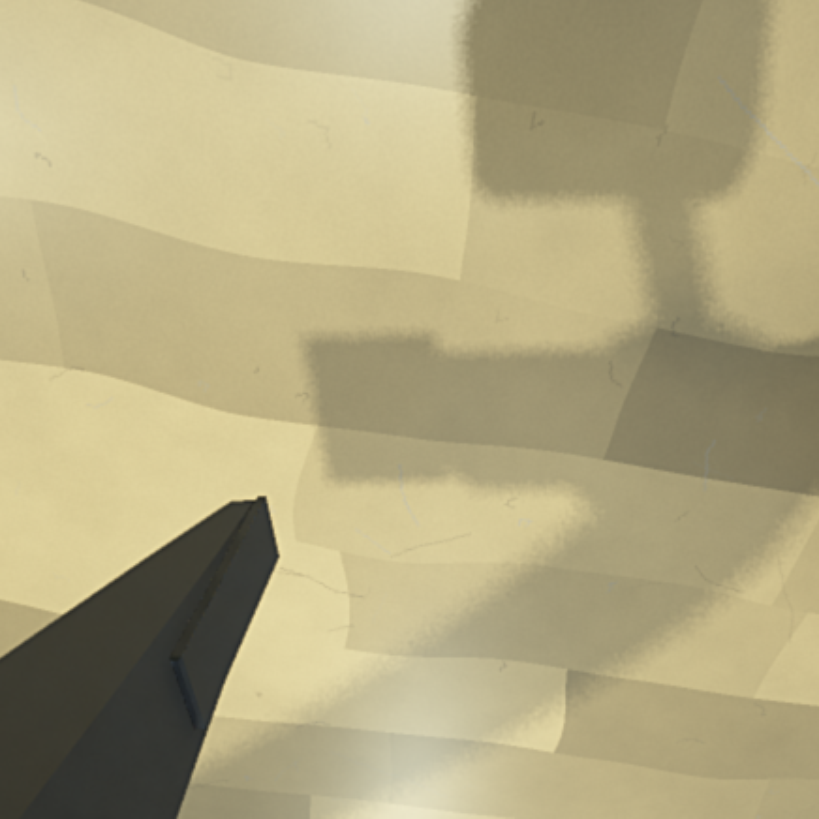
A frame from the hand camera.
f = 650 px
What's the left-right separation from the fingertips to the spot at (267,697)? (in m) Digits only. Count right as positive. -0.094
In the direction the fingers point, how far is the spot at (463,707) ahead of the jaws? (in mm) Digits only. 75
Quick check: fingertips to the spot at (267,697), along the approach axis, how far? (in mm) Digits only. 76
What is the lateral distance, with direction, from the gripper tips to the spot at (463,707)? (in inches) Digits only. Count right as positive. -1.0
